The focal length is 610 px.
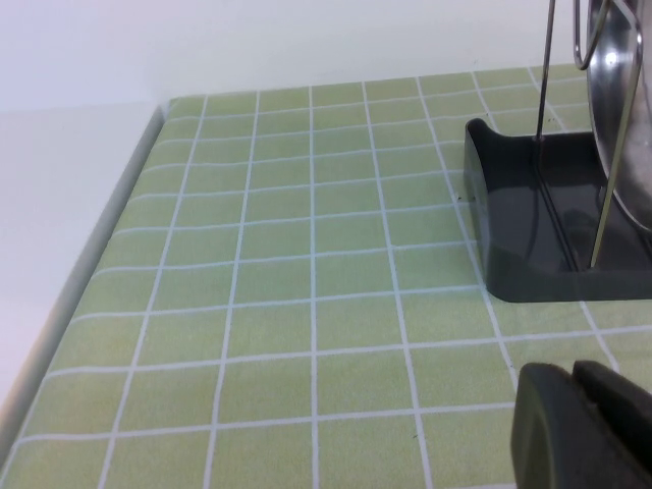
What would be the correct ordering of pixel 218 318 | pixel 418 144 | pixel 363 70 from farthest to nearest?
pixel 363 70 > pixel 418 144 > pixel 218 318

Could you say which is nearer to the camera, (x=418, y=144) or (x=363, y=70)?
(x=418, y=144)

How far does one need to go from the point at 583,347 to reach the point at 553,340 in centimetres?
1.5

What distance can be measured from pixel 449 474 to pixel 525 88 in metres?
0.410

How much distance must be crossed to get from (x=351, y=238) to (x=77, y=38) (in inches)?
14.34

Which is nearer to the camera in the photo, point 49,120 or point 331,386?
point 331,386

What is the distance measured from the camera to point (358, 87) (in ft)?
2.021

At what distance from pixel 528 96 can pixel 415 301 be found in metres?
0.290

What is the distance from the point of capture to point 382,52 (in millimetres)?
603

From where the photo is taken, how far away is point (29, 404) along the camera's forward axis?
34.7 cm

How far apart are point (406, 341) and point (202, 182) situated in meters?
0.244

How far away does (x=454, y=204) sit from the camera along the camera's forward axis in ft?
1.447

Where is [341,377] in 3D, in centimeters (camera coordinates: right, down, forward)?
(0.8, 7.0, 32.8)

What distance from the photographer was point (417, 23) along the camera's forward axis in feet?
1.919

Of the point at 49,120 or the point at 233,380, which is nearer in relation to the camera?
the point at 233,380

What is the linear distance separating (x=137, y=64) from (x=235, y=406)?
0.417 meters

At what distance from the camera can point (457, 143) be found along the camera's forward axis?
20.07 inches

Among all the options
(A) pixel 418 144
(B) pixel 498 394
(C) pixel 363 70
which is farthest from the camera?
(C) pixel 363 70

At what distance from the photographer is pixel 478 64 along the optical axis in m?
0.610

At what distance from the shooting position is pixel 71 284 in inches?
16.56

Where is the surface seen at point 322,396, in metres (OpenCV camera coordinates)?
(-0.002, 0.079, 0.320)

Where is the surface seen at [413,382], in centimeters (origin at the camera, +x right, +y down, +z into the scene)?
(4.5, 7.1, 32.0)

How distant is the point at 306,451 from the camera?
0.295 meters
